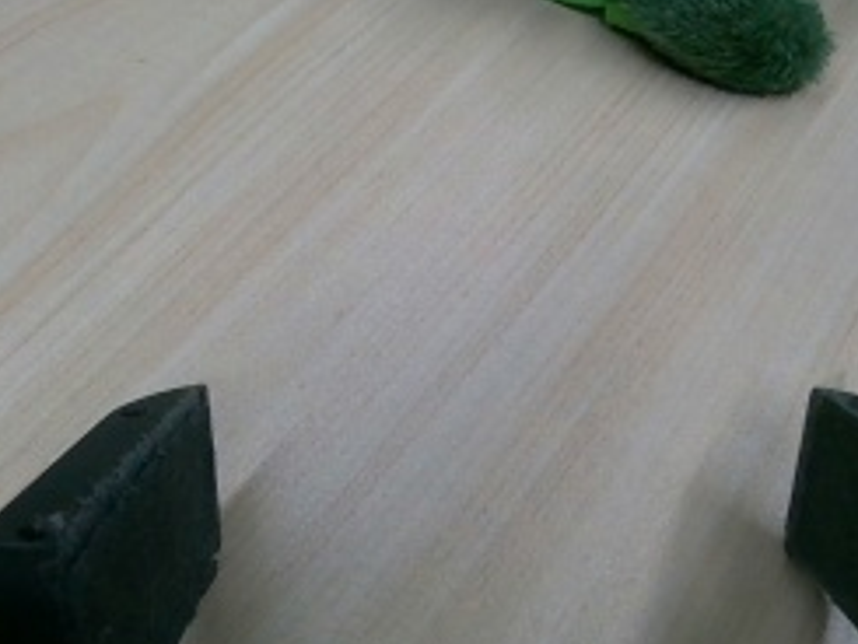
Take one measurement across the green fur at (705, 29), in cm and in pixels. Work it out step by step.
Physical size ≈ 3.3 cm
Edges: (635, 29), (824, 29)
Size in pixels = 824 - 635 = 189 px
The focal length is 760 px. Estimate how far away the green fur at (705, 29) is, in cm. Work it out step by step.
Distance from the camera = focal length * physical size / size in pixels = 760 * 3.3 / 189 = 13.3 cm
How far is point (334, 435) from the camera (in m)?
0.113
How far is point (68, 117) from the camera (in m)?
0.143
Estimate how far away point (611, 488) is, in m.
0.109
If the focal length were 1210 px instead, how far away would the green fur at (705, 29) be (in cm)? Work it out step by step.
Distance from the camera = focal length * physical size / size in pixels = 1210 * 3.3 / 189 = 21.1 cm
